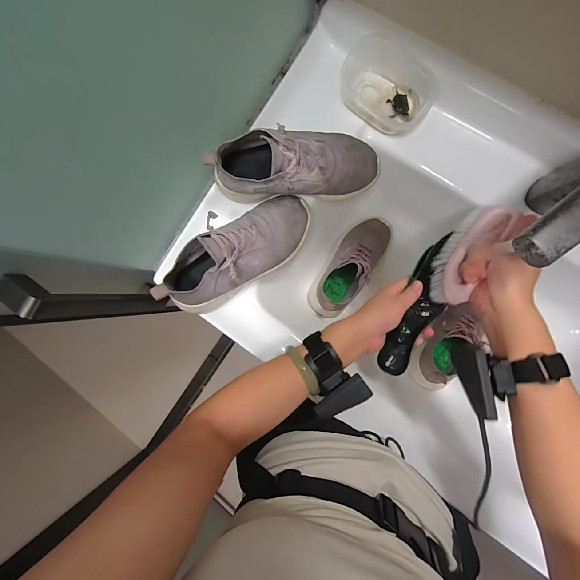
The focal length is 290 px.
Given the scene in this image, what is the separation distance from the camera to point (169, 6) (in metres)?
0.370

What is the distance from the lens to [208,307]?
41.7 cm

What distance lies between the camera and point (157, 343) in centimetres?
147.3

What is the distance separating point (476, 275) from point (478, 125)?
9.03 inches

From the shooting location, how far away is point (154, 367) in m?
1.504

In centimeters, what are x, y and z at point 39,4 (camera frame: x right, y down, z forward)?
(-24.4, -27.8, 27.7)

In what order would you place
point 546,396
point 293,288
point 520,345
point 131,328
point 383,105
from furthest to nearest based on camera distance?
point 131,328
point 293,288
point 383,105
point 520,345
point 546,396

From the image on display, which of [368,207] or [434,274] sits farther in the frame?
[368,207]

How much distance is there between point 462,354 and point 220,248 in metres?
0.287

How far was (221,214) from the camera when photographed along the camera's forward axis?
1.463ft

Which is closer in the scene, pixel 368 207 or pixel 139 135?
pixel 139 135

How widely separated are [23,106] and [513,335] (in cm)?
52.8

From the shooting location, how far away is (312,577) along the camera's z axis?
7.02 inches

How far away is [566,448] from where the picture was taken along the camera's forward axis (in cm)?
23.6

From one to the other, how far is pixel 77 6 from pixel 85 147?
0.140 m

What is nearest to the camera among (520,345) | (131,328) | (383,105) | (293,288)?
(520,345)

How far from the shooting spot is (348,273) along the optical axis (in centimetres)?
53.1

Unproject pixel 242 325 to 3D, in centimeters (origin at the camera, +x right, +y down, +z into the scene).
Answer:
(-7.5, 5.7, 45.4)

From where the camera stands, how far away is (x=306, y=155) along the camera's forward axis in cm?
36.7

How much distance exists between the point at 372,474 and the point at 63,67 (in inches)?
21.57

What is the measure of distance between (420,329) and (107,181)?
0.453m

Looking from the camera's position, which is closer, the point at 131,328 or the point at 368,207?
the point at 368,207

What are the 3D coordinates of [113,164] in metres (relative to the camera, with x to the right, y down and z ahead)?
(-0.232, -0.165, 0.375)
